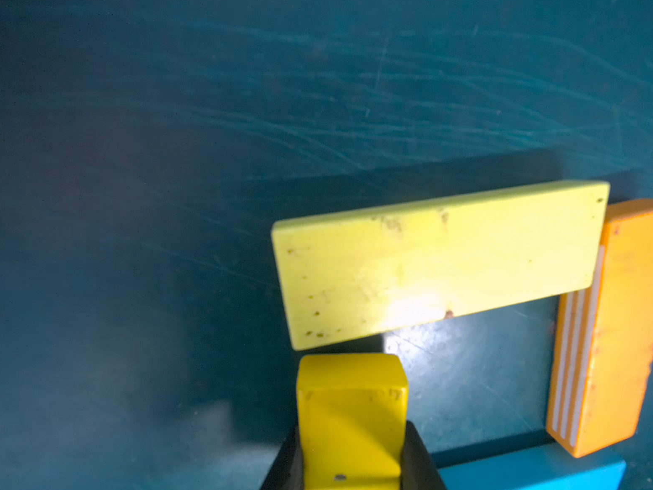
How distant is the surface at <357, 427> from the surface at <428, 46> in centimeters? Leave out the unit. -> 9.1
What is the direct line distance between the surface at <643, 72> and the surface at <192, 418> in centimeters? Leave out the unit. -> 16.2
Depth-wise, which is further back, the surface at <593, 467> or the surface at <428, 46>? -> surface at <593, 467>
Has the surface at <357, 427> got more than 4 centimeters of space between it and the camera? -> yes
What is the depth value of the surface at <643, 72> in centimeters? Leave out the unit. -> 7.6
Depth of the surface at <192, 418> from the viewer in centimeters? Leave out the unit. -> 8.6
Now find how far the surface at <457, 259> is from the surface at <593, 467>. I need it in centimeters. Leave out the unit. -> 11.3
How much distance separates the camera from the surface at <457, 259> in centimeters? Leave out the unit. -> 7.0
